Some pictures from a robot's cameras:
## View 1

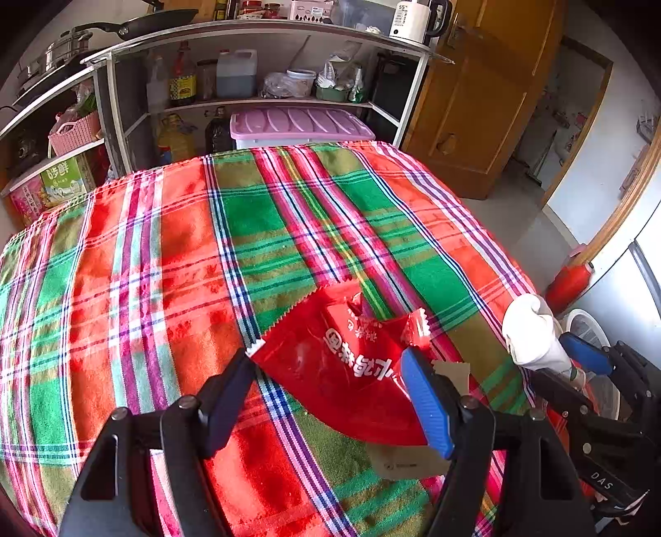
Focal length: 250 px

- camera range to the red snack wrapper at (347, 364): 114 mm
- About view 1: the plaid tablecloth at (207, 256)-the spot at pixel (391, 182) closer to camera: The plaid tablecloth at (207, 256)
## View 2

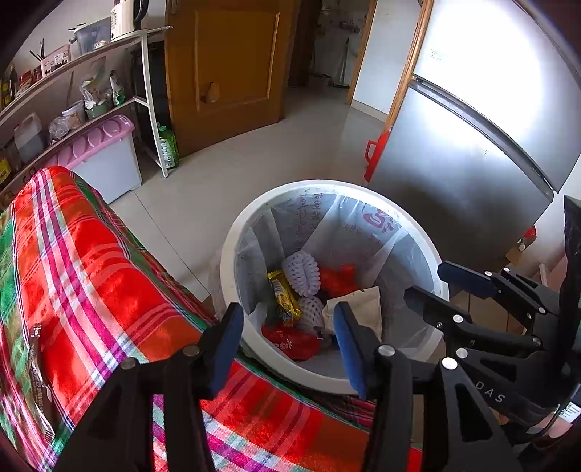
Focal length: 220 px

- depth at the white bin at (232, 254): 197 mm
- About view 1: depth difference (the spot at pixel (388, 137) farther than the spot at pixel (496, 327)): 760 mm
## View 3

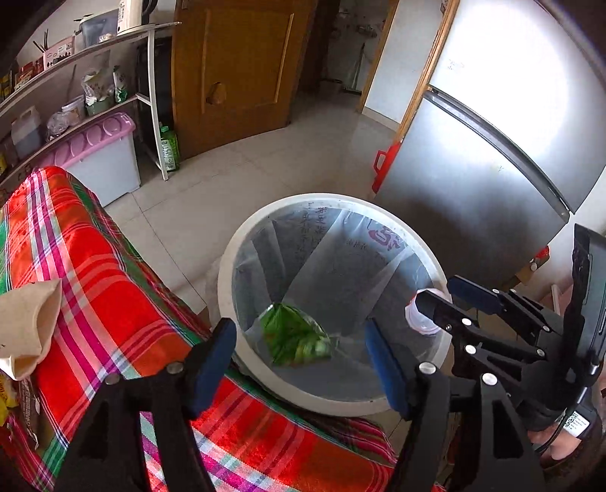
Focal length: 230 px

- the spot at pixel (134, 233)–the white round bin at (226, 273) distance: 788 mm
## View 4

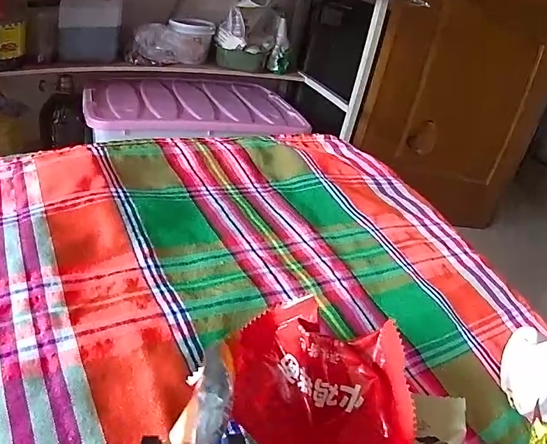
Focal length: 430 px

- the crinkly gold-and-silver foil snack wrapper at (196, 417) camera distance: 115 mm
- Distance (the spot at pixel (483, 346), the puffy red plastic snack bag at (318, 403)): 129 mm
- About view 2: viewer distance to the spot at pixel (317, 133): 1402 mm
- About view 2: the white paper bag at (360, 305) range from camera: 293 mm
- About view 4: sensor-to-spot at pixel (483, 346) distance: 229 mm
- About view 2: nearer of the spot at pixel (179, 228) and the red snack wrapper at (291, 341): The red snack wrapper at (291, 341)
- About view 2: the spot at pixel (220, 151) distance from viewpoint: 1107 mm
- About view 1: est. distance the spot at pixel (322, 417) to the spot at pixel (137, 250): 162 mm
